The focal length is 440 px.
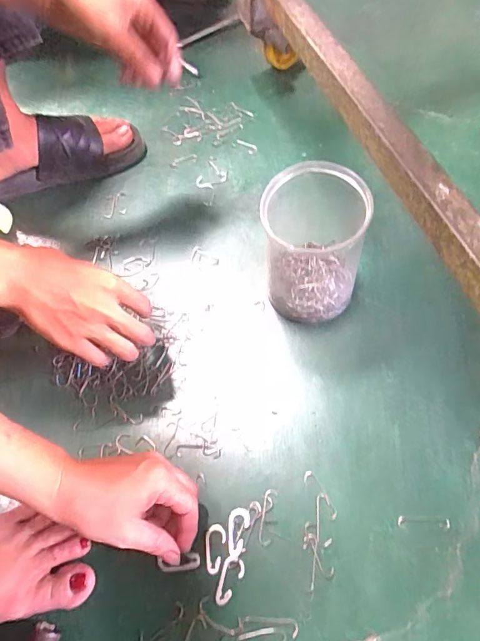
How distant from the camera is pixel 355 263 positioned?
47.6 cm

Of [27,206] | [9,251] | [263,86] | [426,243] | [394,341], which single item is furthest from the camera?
[263,86]

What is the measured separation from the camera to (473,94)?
69.2 cm

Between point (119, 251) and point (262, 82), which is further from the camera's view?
point (262, 82)

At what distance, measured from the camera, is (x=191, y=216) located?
0.586 m

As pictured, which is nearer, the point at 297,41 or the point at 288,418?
the point at 288,418

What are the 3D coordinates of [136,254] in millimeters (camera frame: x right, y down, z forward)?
(-133, -85, 558)

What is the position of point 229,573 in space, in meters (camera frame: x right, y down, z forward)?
(-0.009, 0.213, 0.368)

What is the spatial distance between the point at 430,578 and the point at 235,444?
0.195 metres

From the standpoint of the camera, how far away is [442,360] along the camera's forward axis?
0.449 metres

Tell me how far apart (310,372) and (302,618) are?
216 millimetres

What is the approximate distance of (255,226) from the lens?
0.557 m

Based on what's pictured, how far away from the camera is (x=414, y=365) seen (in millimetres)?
453

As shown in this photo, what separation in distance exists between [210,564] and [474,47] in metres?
0.889

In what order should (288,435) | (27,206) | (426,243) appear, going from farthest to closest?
(27,206) > (426,243) > (288,435)

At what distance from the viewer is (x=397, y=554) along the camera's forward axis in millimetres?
364

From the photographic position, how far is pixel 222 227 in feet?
1.866

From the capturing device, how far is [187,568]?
37.2 cm

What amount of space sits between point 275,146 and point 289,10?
0.167m

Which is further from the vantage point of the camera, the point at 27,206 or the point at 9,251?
the point at 27,206

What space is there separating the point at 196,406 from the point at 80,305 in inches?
6.08

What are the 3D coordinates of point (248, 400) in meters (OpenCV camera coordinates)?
(0.009, 0.081, 0.443)

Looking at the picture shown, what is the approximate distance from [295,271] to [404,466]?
221 millimetres
